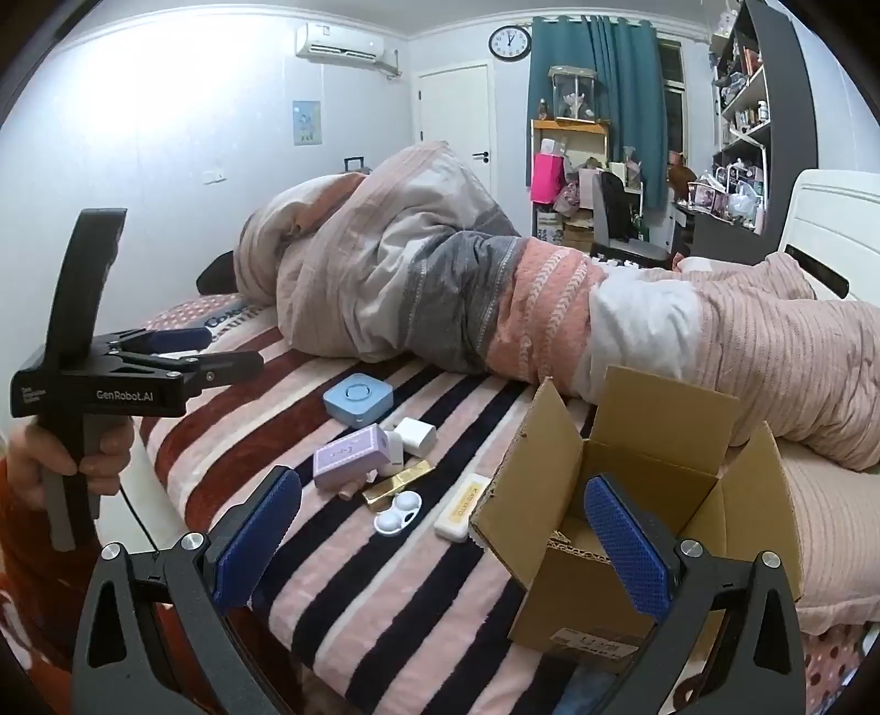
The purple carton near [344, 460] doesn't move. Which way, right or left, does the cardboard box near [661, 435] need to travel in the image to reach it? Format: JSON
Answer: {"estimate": "left"}
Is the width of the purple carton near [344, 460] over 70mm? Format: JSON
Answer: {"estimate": false}
